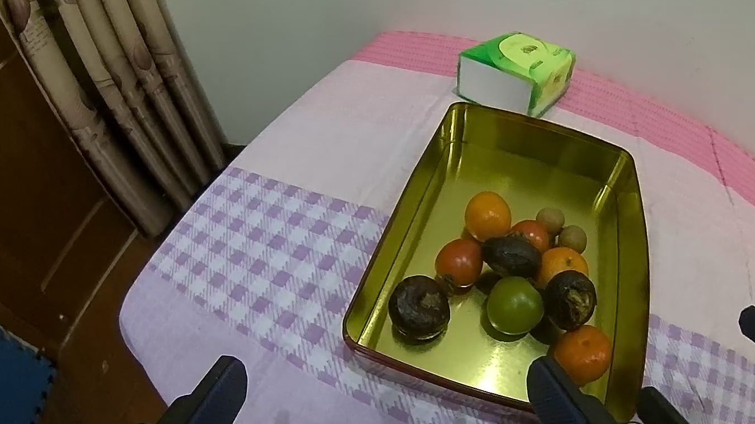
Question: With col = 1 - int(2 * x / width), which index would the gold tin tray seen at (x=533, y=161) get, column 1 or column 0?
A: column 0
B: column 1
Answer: A

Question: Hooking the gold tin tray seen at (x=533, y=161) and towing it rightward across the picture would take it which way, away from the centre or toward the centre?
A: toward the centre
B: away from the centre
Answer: B

